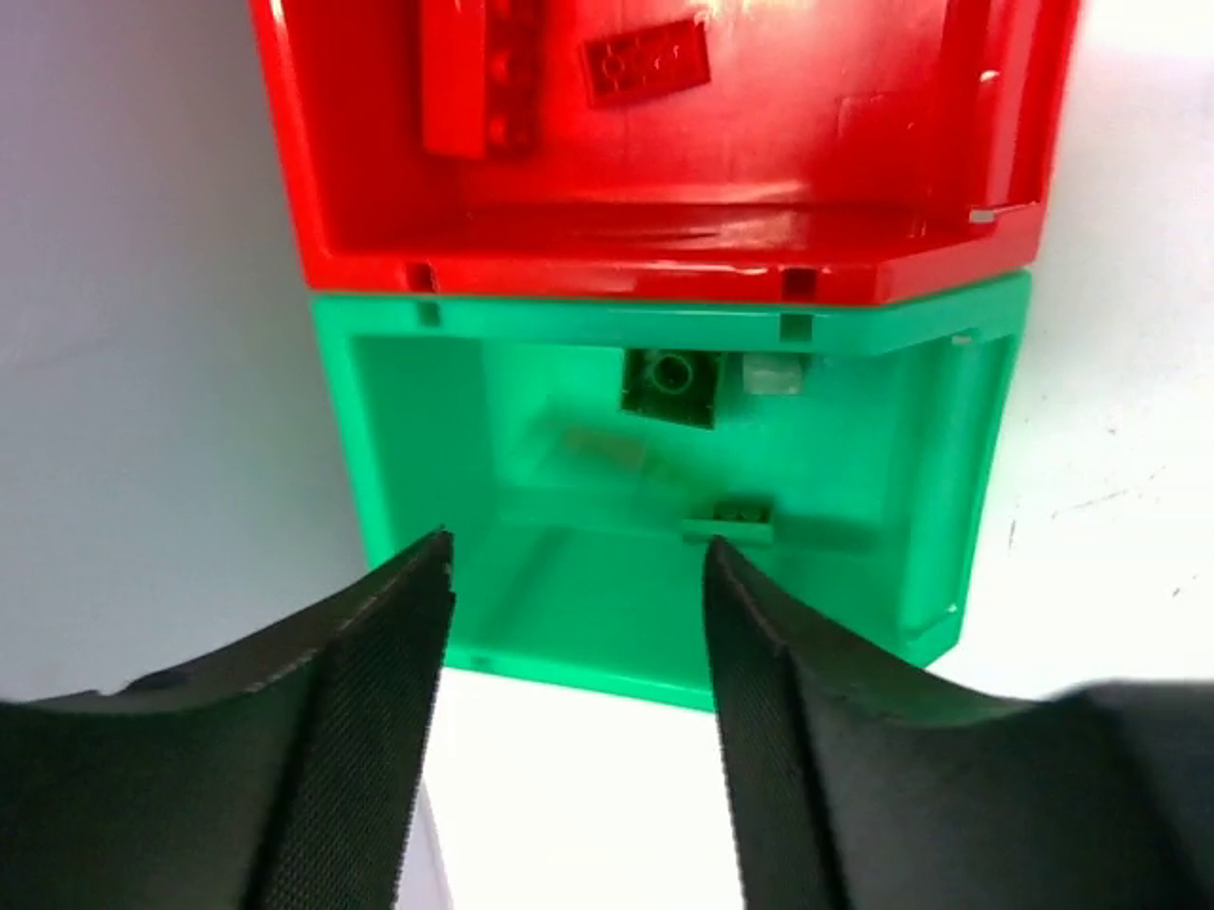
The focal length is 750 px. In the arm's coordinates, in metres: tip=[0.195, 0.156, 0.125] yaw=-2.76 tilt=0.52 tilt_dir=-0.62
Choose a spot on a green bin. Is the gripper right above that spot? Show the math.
Green bin: at (380, 436)
Where the gripper would land: (679, 388)
Gap right in the image ≈ -0.076 m
Gap up in the image ≈ -0.006 m
Image right, in the arm's axes = (cos(yaw), sin(yaw)) = (cos(-2.76), sin(-2.76)) = (-0.928, -0.372)
Image up, in the arm's axes = (-sin(yaw), cos(yaw)) = (0.372, -0.928)
Move = gap right × image right + gap up × image up = -0.076 × (-0.928, -0.372) + (-0.006) × (0.372, -0.928) = (0.068, 0.034) m
Target = tip + move = (0.195, 0.156) + (0.068, 0.034) = (0.263, 0.190) m
Length of the move = √(0.068² + 0.034²) = 0.076 m
Lined up (within 0.02 m)? 0.076 ≥ 0.02, so no
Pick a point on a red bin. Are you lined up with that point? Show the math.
Red bin: at (342, 209)
Where the gripper would land: (679, 388)
Gap right in the image ≈ -0.077 m
Gap up in the image ≈ 0.057 m
Image right, in the arm's axes = (cos(yaw), sin(yaw)) = (cos(-2.76), sin(-2.76)) = (-0.928, -0.372)
Image up, in the arm's axes = (-sin(yaw), cos(yaw)) = (0.372, -0.928)
Move = gap right × image right + gap up × image up = -0.077 × (-0.928, -0.372) + 0.057 × (0.372, -0.928) = (0.093, -0.024) m
Target = tip + move = (0.195, 0.156) + (0.093, -0.024) = (0.288, 0.132) m
Length of the move = √(0.093² + (-0.024)²) = 0.096 m
Lined up (within 0.02 m)? 0.096 ≥ 0.02, so no
